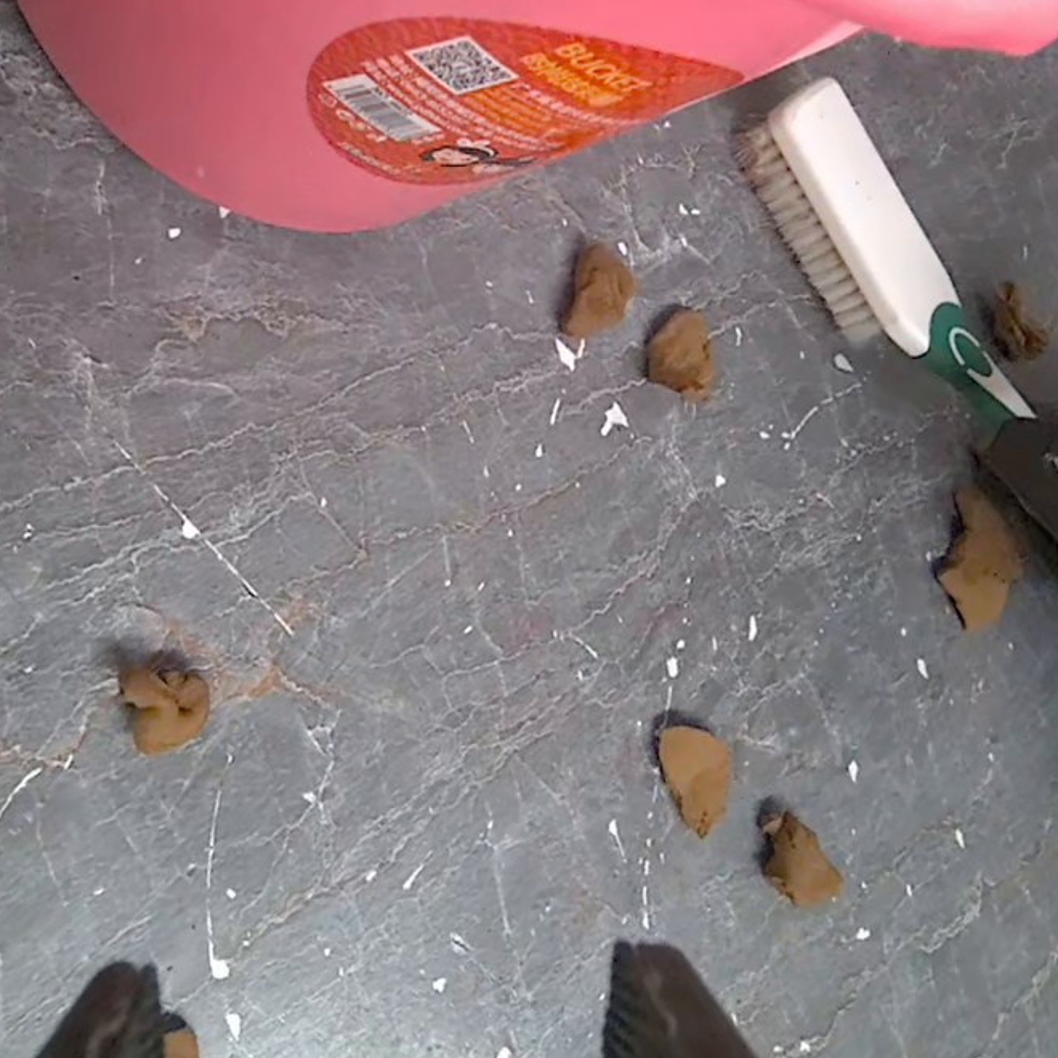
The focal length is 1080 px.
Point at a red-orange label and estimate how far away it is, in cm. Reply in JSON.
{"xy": [516, 98], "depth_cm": 17.9}
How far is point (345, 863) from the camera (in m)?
0.27
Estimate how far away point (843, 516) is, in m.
0.37
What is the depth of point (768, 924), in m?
0.33
